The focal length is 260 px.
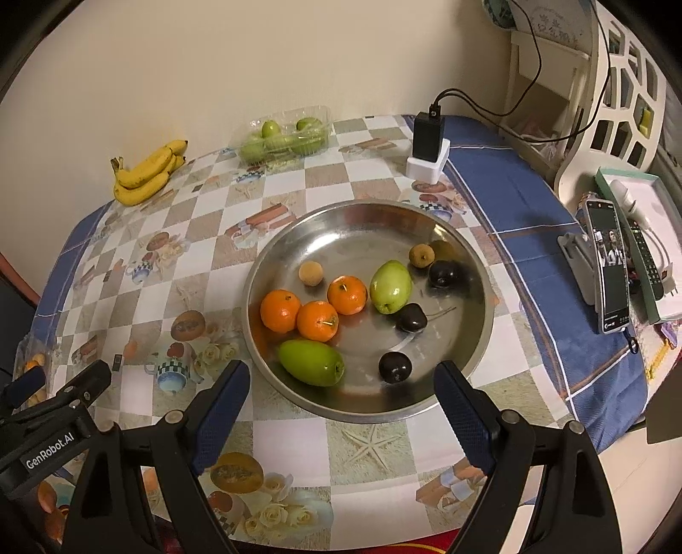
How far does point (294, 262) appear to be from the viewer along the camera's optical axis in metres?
0.287

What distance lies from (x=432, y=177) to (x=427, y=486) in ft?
1.221

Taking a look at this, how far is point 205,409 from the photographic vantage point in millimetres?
74

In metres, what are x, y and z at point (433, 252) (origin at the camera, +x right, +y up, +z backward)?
(0.097, 0.042, -0.257)

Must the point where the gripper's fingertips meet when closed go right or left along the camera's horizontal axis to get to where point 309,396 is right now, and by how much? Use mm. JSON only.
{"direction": "left", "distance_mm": 25}

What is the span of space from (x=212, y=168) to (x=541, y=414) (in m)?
0.653

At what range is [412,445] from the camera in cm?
17.8

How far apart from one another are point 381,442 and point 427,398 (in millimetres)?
53

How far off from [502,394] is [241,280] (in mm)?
302

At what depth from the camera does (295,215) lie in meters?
0.335

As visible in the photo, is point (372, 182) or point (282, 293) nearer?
point (282, 293)

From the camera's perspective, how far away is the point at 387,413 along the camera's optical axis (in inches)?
6.81

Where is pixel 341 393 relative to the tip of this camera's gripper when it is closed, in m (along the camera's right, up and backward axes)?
(0.000, -0.049, -0.082)

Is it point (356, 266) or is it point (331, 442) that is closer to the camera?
point (331, 442)

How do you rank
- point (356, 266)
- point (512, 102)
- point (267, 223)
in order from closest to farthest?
point (356, 266), point (267, 223), point (512, 102)

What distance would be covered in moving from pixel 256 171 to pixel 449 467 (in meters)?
0.495

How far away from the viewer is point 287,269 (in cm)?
28.1

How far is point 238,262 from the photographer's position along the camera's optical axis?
0.306 metres

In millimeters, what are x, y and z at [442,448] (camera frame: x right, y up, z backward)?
(82, -124, -172)

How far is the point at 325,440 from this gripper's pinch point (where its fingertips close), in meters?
0.106

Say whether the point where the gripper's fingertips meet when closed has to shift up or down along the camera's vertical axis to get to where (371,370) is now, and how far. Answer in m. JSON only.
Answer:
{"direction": "down", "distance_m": 0.031}

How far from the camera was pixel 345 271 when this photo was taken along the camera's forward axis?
0.279m

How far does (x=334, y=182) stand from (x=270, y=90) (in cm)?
30.2

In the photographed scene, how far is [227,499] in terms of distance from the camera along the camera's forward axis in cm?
15.8

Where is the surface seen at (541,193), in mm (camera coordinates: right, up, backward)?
(340, 168, -322)

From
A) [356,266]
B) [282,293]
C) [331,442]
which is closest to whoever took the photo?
[331,442]

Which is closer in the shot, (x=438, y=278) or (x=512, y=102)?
(x=438, y=278)
